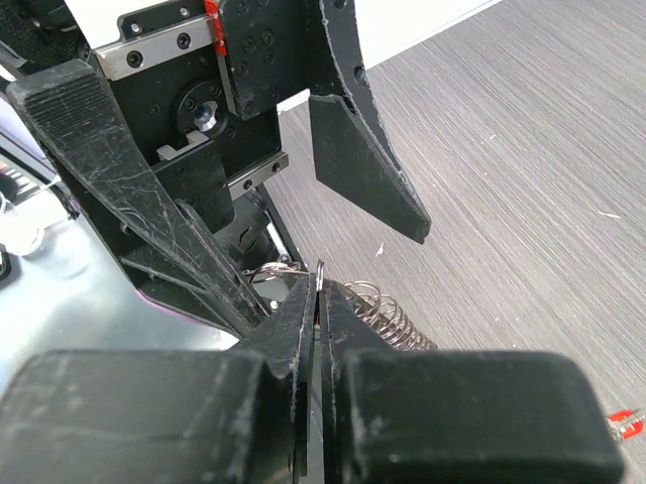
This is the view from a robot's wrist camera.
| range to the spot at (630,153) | 53.2cm. |
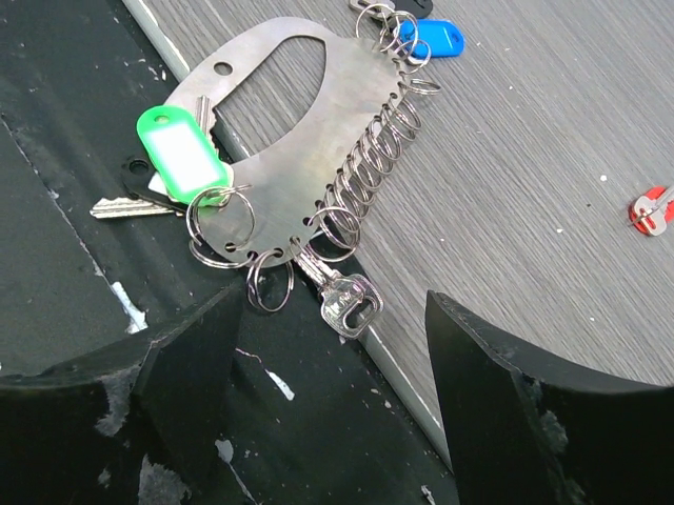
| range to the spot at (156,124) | 15.8cm. |
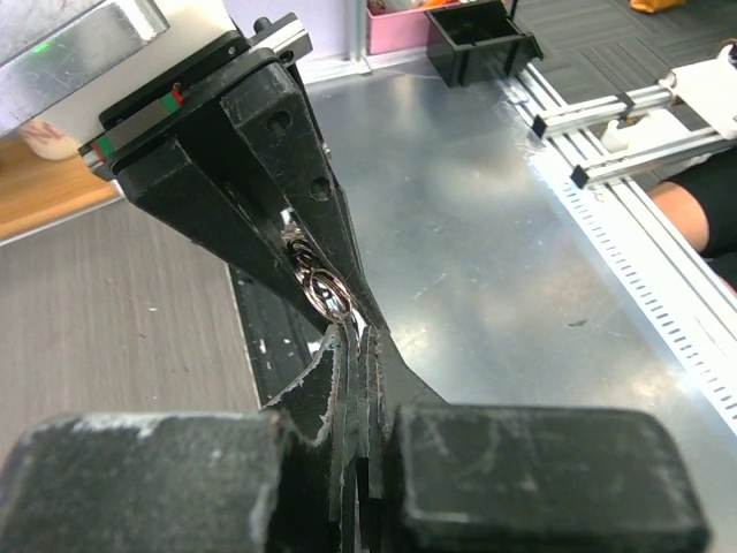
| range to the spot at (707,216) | 69.8cm. |
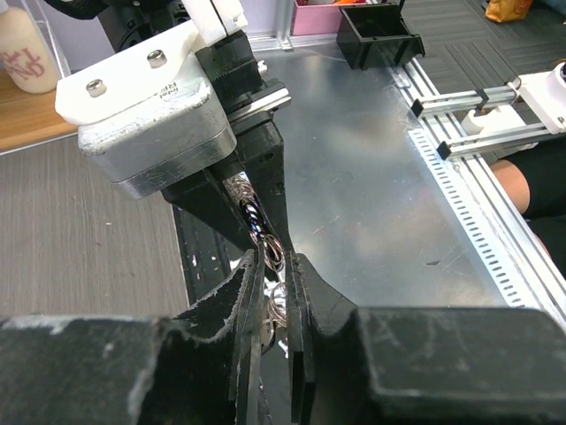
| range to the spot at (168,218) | 54.7cm. |
